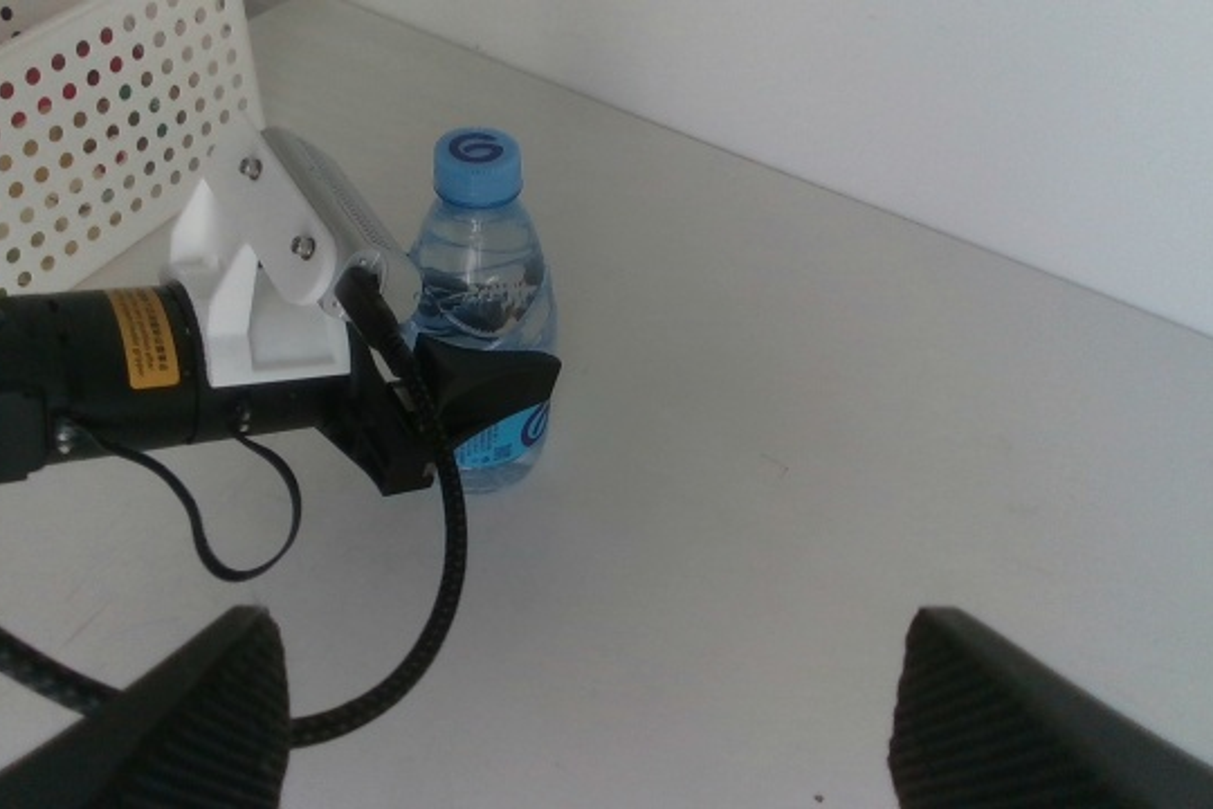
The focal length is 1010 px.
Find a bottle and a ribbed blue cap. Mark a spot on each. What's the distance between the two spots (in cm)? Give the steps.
Bottle: pixel (488, 304), depth ≈ 37.4 cm
Ribbed blue cap: pixel (479, 153), depth ≈ 35.9 cm
Gap across the image ≈ 5.2 cm
Depth gap = 37.4 - 35.9 = 1.5 cm
Total distance = √(gap across the image² + depth gap²) = √(5.2² + 1.5²) = 5.4 cm
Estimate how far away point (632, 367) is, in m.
0.524
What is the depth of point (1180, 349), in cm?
52.3
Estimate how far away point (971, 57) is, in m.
0.522
